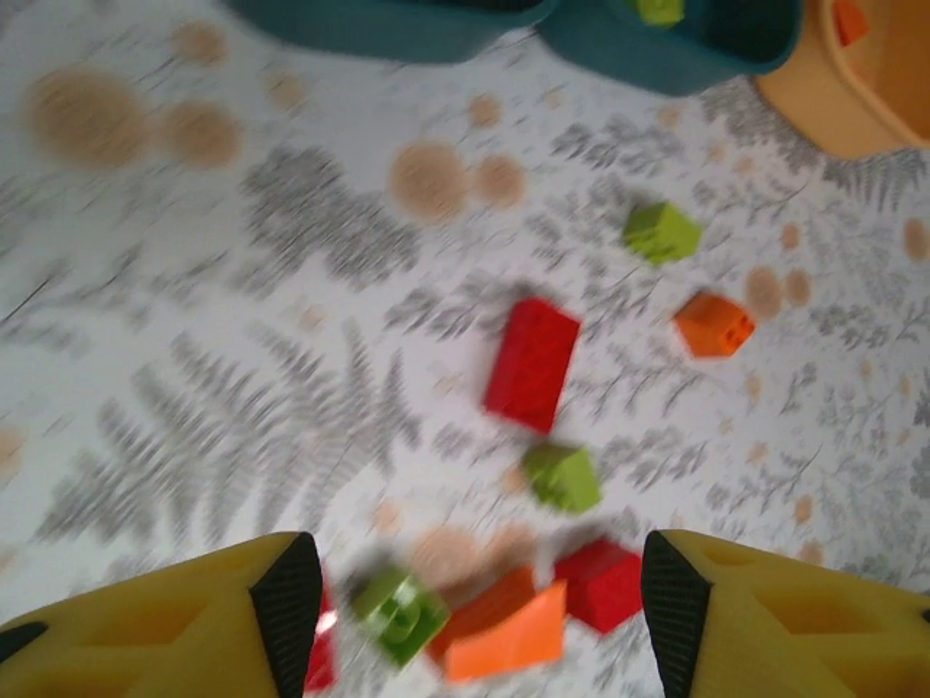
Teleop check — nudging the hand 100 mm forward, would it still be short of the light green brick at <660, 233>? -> yes
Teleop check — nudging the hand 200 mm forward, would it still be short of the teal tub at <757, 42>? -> yes
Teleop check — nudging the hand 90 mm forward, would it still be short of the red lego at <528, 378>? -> yes
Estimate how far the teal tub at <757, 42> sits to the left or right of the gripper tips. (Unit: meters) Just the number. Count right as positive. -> +0.171
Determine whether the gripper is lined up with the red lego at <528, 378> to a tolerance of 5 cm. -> no
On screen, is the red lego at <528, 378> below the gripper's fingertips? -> no
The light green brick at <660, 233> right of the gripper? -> yes
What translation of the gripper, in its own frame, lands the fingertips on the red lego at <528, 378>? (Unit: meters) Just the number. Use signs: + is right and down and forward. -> +0.027, +0.065, +0.180
